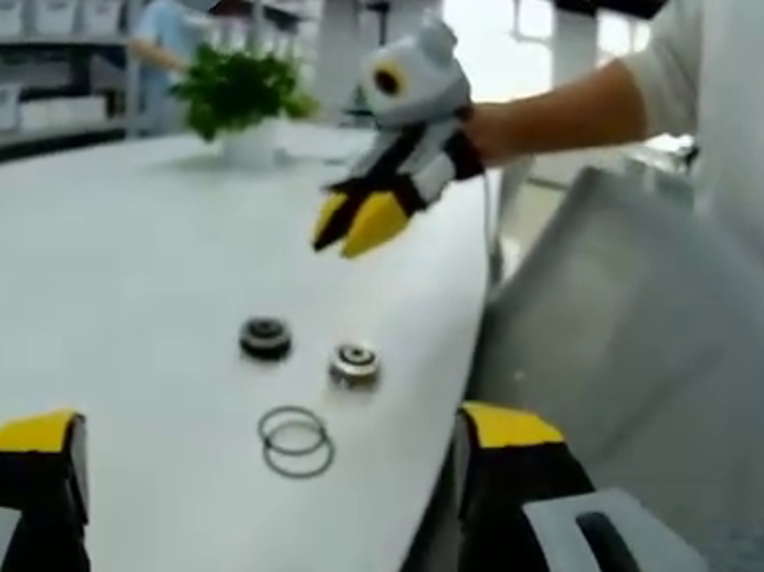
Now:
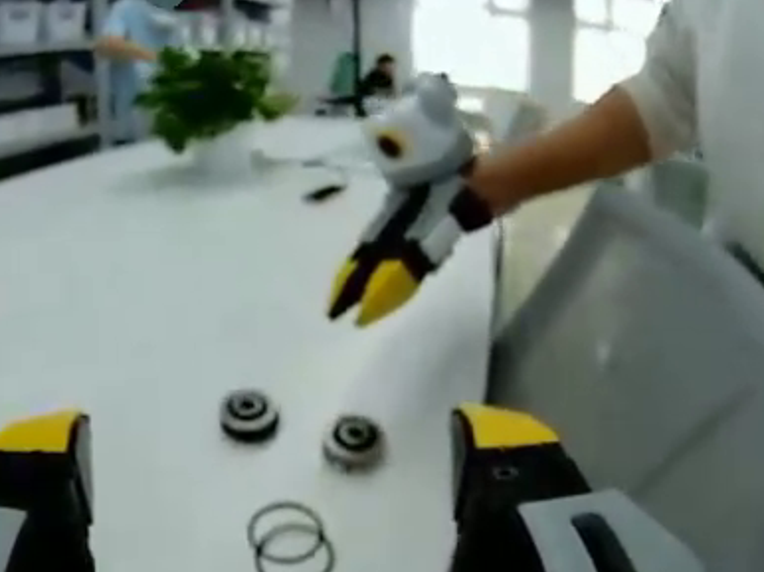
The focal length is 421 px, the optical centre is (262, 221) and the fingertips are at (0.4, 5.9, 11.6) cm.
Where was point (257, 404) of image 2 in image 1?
[273, 327]
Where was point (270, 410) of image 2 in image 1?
[284, 333]
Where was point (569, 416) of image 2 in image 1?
[554, 374]
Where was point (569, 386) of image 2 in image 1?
[554, 348]
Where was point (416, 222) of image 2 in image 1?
[409, 159]
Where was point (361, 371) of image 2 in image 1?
[364, 309]
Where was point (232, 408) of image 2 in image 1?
[252, 327]
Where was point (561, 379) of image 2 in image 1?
[547, 341]
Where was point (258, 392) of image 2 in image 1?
[273, 320]
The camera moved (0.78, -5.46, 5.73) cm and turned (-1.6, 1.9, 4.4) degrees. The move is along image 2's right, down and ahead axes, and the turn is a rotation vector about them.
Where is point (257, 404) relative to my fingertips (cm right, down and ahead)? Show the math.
Match in image 1: (273, 327)
Lens distortion: too large to triangulate
Estimated depth ≈ 28.2 cm
Right of the camera ≈ -0.3 cm
Down from the camera ≈ 13.2 cm
Offset = (right, down, depth) - fingertips = (-0.3, 13.2, 28.2) - (0.4, 5.9, 11.6) = (-0.7, 7.3, 16.6) cm
Would the fingertips close on that exact spot? no
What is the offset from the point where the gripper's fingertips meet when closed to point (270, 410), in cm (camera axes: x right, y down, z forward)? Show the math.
Match in image 1: (284, 333)
Lens distortion: too large to triangulate
Estimated depth ≈ 27.9 cm
Right of the camera ≈ 0.6 cm
Down from the camera ≈ 13.5 cm
Offset = (right, down, depth) - fingertips = (0.6, 13.5, 27.9) - (0.4, 5.9, 11.6) = (0.2, 7.6, 16.3) cm
Would the fingertips close on that exact spot? no
